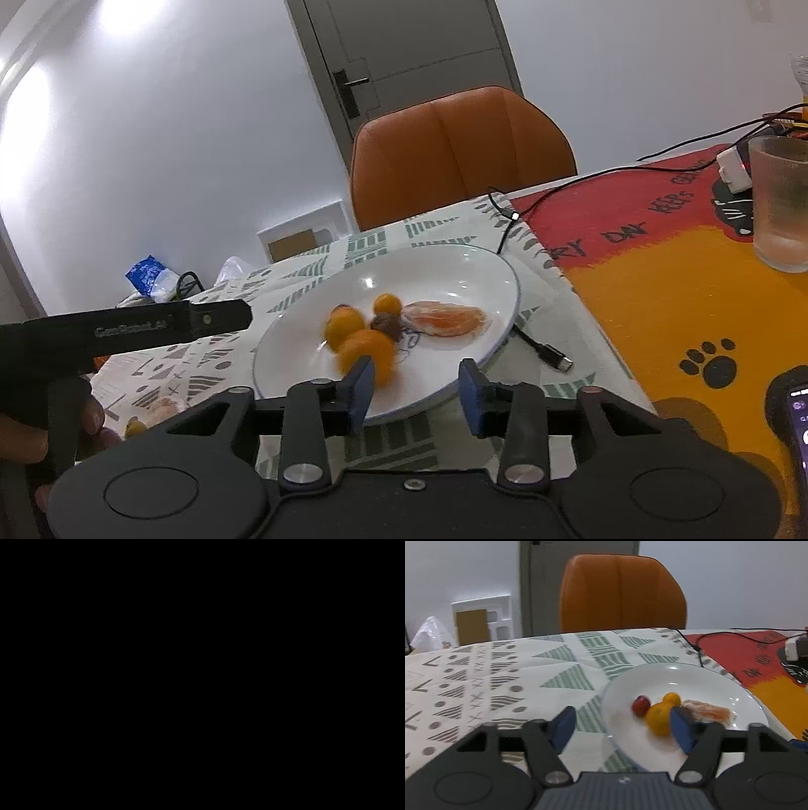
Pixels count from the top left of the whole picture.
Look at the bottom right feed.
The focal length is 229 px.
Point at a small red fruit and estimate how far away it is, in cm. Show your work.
Pixel: (640, 705)
Opposite edges: (634, 715), (646, 697)
Apparent size = √((646 - 634)² + (715 - 697)²) = 22 px
Physical size ≈ 2.6 cm
Depth = focal length × physical size / apparent size = 229 × 2.6 / 22 = 27.1 cm
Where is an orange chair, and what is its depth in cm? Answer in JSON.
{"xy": [623, 593], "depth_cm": 77.6}
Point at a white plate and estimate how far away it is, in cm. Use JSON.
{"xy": [742, 697], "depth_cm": 28.4}
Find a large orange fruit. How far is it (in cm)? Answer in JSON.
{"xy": [658, 717], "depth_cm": 24.3}
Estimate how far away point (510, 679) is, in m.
0.31
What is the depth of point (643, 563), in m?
0.79
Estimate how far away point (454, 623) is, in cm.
127.1
